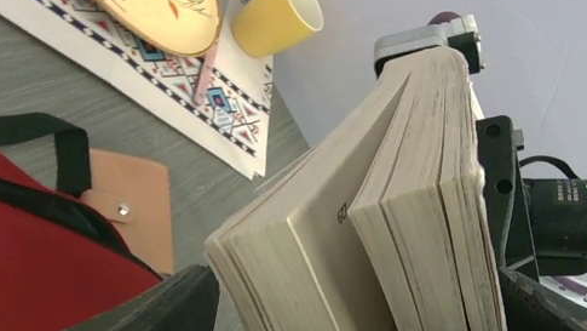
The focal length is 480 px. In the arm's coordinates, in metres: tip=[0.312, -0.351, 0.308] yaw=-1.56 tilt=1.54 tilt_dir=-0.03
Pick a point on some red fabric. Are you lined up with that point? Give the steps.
Red fabric: pixel (40, 287)
Spot straight below the gripper: below the image
Error right in the image ≈ -0.010 m
Error up in the image ≈ 0.063 m
Image right, in the arm's axes = (cos(yaw), sin(yaw)) = (cos(-1.56), sin(-1.56)) = (0.011, -1.000)
Image up, in the arm's axes = (-sin(yaw), cos(yaw)) = (1.000, 0.011)
Move = error right × image right + error up × image up = -0.010 × (0.011, -1.000) + 0.063 × (1.000, 0.011) = (0.063, 0.011) m
New position = tip + move = (0.312, -0.351) + (0.063, 0.011) = (0.375, -0.340) m
Distance to move = √(0.063² + 0.011²) = 0.064 m
Lined up (within 0.02 m)? 0.064 ≥ 0.02, so no
